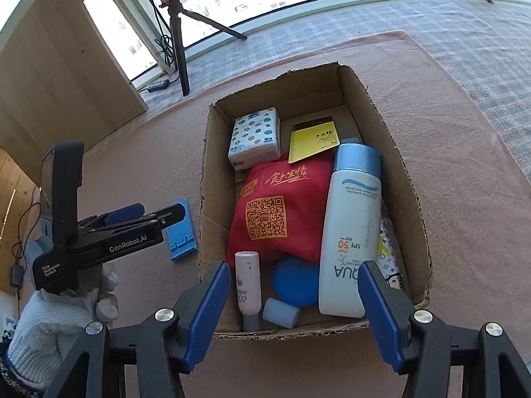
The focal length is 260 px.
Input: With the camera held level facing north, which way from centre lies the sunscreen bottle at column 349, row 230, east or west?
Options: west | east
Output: east
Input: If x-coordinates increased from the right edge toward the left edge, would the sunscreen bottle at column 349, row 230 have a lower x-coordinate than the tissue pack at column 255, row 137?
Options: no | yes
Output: yes
